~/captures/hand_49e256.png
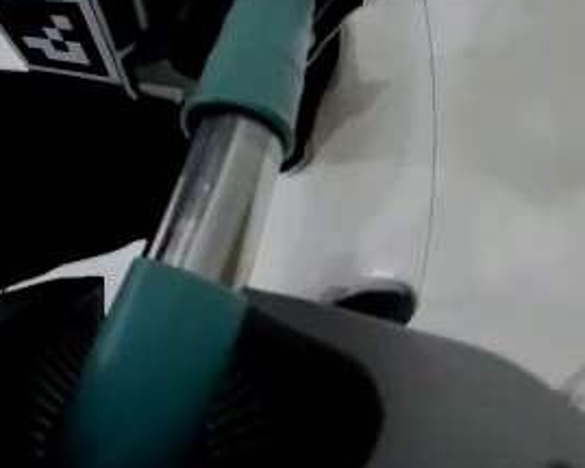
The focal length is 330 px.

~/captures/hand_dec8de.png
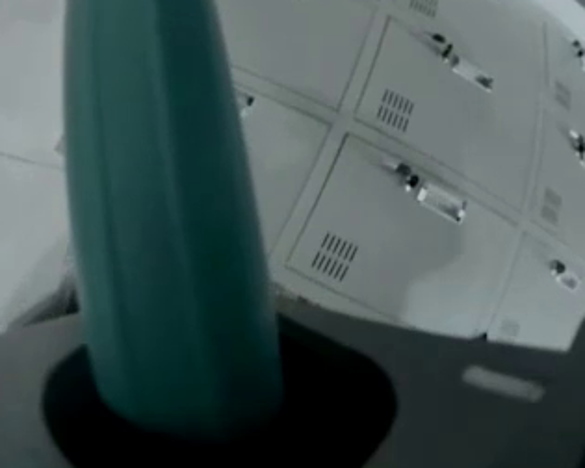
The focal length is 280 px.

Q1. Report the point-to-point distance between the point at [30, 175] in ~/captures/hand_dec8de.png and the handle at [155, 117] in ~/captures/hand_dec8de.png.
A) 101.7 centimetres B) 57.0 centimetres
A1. B

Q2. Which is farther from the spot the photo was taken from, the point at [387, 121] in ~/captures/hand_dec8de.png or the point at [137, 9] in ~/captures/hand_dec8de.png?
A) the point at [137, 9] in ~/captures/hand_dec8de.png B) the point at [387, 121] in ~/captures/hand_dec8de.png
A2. B

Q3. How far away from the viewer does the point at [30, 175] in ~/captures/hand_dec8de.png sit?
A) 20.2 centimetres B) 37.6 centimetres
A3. B

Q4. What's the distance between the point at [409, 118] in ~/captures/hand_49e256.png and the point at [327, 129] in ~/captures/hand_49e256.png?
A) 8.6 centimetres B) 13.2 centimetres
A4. B

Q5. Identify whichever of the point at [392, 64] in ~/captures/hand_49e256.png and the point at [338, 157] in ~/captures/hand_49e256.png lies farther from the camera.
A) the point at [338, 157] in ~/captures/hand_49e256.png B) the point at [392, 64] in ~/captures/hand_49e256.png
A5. A

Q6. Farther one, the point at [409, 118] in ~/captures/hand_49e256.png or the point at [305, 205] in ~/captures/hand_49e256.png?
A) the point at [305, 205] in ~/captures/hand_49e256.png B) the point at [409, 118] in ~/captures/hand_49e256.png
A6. A

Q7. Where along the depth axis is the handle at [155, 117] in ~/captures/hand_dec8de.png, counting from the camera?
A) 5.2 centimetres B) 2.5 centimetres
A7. A

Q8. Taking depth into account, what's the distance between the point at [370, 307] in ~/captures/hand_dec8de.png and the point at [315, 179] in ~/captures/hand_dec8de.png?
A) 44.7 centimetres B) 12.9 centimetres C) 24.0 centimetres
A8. C

